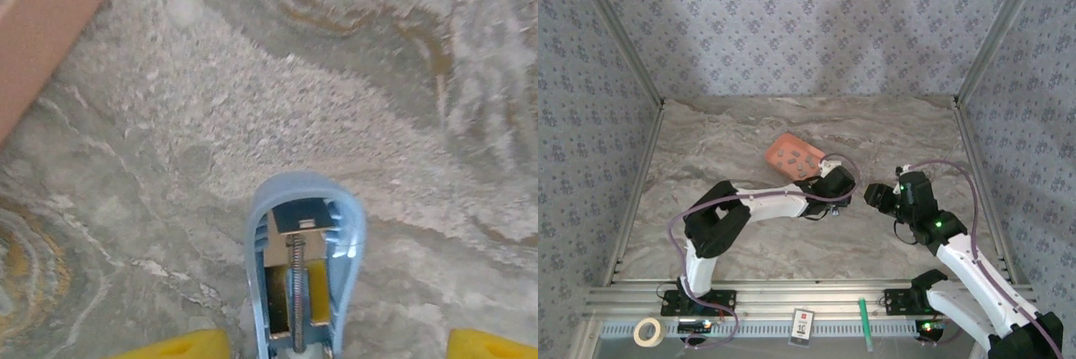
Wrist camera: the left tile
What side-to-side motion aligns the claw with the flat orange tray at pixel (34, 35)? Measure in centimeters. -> 7.9 cm to the left
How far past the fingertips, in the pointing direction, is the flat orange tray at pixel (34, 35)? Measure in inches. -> Roughly 1.9 in
